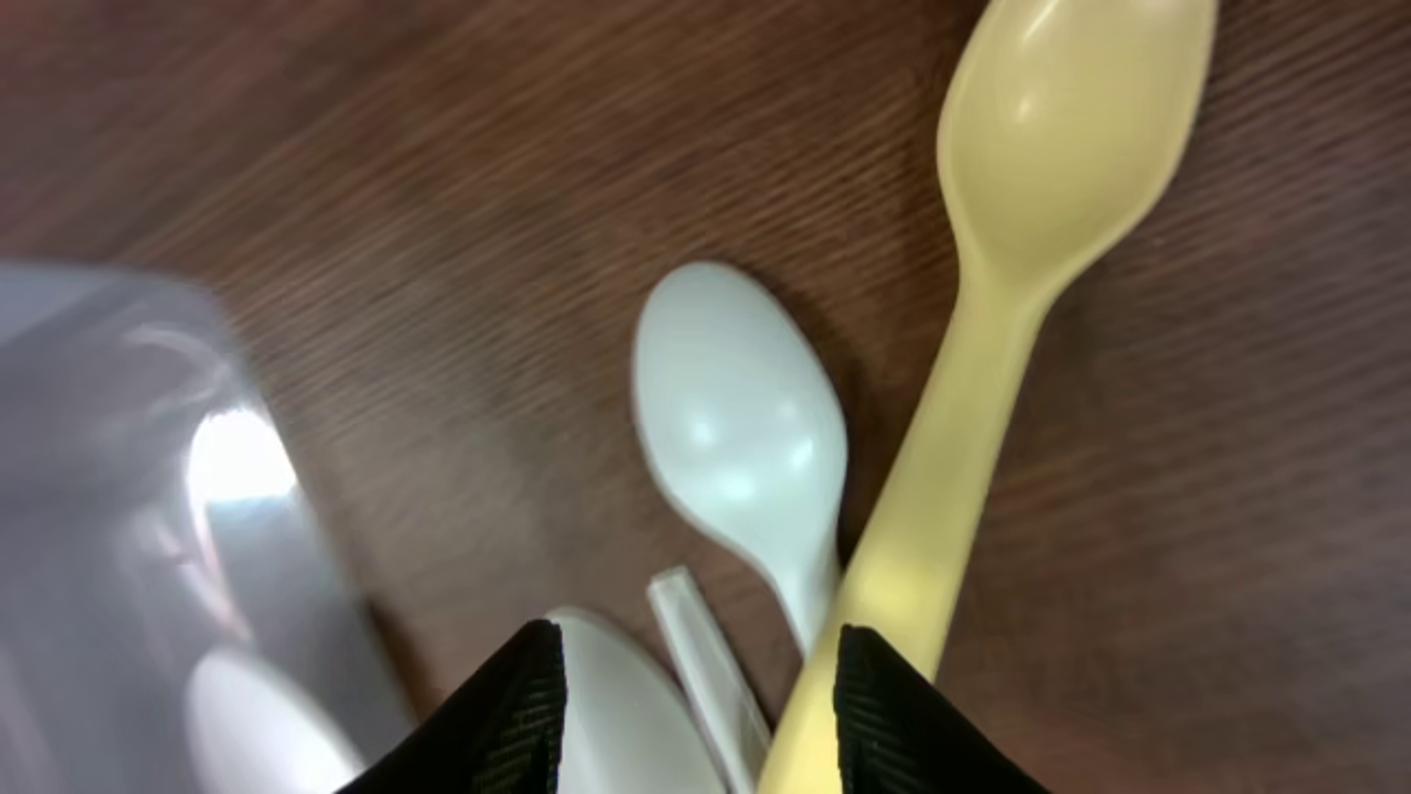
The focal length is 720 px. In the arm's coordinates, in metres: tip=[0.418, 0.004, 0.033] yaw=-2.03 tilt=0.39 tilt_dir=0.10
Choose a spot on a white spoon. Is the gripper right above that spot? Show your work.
White spoon: pixel (741, 431)
Spot straight below the gripper: (743, 561)
Error right in the picture ~ 0.001 m
Error up in the picture ~ 0.025 m
Picture right, in the arm's axes = (cos(yaw), sin(yaw)) = (cos(-2.03), sin(-2.03)) = (-0.443, -0.896)
Picture up, in the arm's axes = (-sin(yaw), cos(yaw)) = (0.896, -0.443)
Move = error right * picture right + error up * picture up = 0.001 * (-0.443, -0.896) + 0.025 * (0.896, -0.443) = (0.022, -0.012) m
New position = tip + move = (0.418, 0.004) + (0.022, -0.012) = (0.440, -0.008) m
Length of the move = sqrt(0.022**2 + (-0.012)**2) = 0.025 m
Lined up (within 0.02 m)? 0.025 >= 0.02, so no
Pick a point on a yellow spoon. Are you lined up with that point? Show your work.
Yellow spoon: pixel (1081, 76)
Spot straight below the gripper: (743, 561)
Error right in the picture ~ 0.051 m
Error up in the picture ~ 0.081 m
Picture right, in the arm's axes = (cos(yaw), sin(yaw)) = (cos(-2.03), sin(-2.03)) = (-0.443, -0.896)
Picture up, in the arm's axes = (-sin(yaw), cos(yaw)) = (0.896, -0.443)
Move = error right * picture right + error up * picture up = 0.051 * (-0.443, -0.896) + 0.081 * (0.896, -0.443) = (0.050, -0.082) m
New position = tip + move = (0.418, 0.004) + (0.050, -0.082) = (0.468, -0.078) m
Length of the move = sqrt(0.050**2 + (-0.082)**2) = 0.096 m
Lined up (within 0.02 m)? 0.096 >= 0.02, so no
